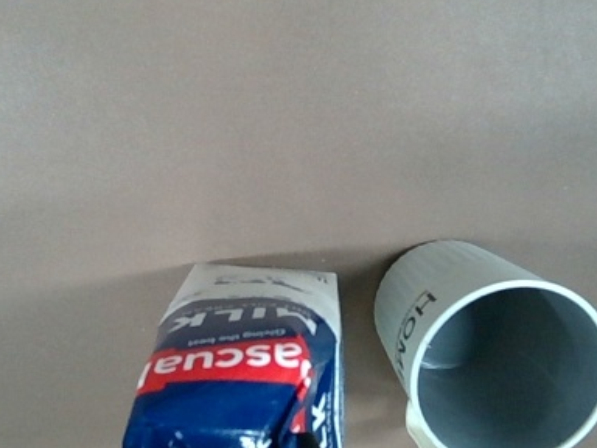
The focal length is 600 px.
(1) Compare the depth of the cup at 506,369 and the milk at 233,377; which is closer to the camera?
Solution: the milk
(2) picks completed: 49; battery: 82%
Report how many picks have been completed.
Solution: 49 picks have been completed.
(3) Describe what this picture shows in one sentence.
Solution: A blue, red and white milk carton stands next to a pale cup with dark lettering on a plain brownish-grey surface.
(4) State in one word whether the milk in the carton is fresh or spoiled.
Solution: Unknown
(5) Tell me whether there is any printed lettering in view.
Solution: Yes, there is printed lettering in view.
